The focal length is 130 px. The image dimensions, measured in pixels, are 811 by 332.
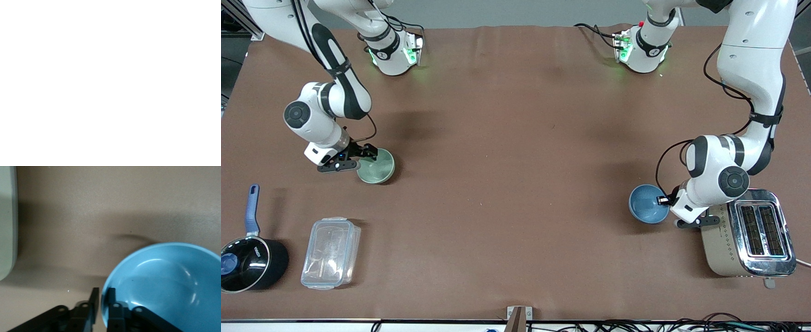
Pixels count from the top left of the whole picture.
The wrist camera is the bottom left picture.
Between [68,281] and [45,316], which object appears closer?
[45,316]

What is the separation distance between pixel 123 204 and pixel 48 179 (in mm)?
95

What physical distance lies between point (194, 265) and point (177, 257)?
0.81 inches

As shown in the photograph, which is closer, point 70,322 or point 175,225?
point 70,322

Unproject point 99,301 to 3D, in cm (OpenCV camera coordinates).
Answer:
(-1.7, 7.0, 18.5)

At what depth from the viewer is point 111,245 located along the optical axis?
0.174 m

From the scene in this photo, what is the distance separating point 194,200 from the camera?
0.512 ft

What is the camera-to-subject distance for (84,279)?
18.7cm

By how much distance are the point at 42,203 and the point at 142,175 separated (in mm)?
126

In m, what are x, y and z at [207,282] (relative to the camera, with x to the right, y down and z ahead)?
(0.110, 0.037, 0.151)

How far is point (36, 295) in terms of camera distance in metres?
0.198

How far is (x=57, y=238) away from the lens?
0.576 ft

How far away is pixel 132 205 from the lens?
0.529 feet

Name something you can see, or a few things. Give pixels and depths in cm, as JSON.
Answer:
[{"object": "blue bowl", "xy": [166, 284], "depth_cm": 17.0}]

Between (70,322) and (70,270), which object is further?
(70,270)

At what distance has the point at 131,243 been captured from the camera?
17.2 centimetres

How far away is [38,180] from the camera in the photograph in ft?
0.524

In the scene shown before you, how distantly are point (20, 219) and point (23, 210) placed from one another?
1.3 cm
